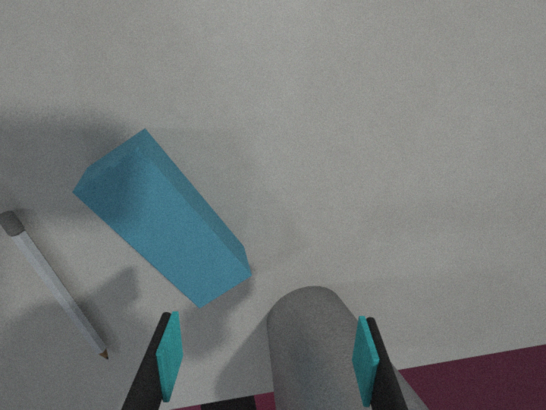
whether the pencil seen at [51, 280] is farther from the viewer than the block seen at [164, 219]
Yes
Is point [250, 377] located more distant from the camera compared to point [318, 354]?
Yes
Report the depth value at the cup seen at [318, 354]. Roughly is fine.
0.19m
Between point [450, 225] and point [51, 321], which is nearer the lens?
Point [51, 321]
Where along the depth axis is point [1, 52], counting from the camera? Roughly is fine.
0.14m
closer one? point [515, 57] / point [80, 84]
Point [80, 84]
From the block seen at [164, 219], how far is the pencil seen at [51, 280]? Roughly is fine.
0.08m
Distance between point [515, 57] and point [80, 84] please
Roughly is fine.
0.23m
